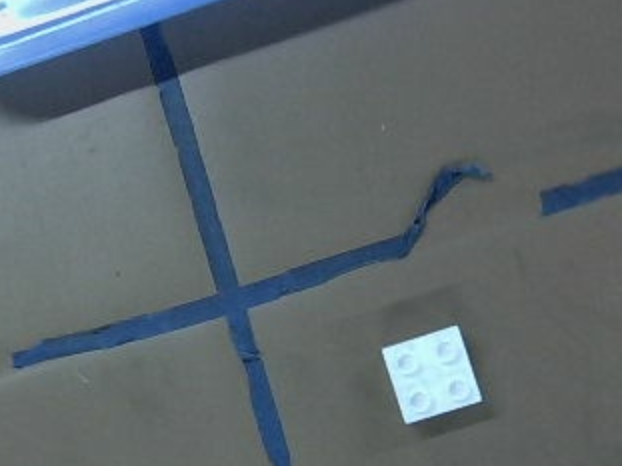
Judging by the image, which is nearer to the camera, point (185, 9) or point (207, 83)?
point (185, 9)

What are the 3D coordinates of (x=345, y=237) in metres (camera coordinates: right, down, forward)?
(0.014, 0.002, 0.398)

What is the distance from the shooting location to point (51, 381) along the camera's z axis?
15.73 inches

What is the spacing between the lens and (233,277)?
1.311 ft

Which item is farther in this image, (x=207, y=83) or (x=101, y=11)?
(x=207, y=83)

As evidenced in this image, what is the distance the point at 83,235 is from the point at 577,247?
0.687 feet

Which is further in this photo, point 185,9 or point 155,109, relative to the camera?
point 155,109

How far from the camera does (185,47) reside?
41.0cm

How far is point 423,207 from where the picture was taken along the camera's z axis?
0.395 meters

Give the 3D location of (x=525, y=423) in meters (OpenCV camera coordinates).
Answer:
(0.088, 0.079, 0.387)

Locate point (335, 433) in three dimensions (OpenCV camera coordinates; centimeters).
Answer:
(1.0, 8.5, 39.1)

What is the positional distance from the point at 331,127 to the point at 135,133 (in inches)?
3.35

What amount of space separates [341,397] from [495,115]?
0.439 ft

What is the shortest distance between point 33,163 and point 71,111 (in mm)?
28

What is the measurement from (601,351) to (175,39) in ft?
0.731

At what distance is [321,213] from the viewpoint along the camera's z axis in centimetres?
40.0

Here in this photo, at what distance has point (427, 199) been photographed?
39.5 cm

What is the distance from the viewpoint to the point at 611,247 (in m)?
0.392

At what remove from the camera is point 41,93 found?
412mm

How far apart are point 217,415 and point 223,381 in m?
0.015

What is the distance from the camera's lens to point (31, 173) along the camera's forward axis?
1.341ft
